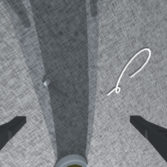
[request] Of the surface at (76, 131) and the surface at (39, 2), which one is farther from the camera?
[reply] surface at (76, 131)
[request] Find the real distance, not the image one, between the surface at (98, 120) and the bolt at (54, 88). [centimetres] Number only.
[reply] 14.3
[request] Camera-wise, the surface at (123, 131) or the bolt at (54, 88), which is closer?
[reply] bolt at (54, 88)
[request] camera to the surface at (98, 120) distance pls
[centimetres] Number only.
[reply] 31.7
[request] how far away is the surface at (164, 38) from the camera in this shot
[centimetres] Number only.
[reply] 32.6
[request] From this vantage point, how far off is the surface at (10, 1)? [centimetres] Number only.
[reply] 21.7
[request] Calculate the distance from the surface at (76, 131) to the surface at (123, 131). [centimetres] Number only.
[reply] 13.3
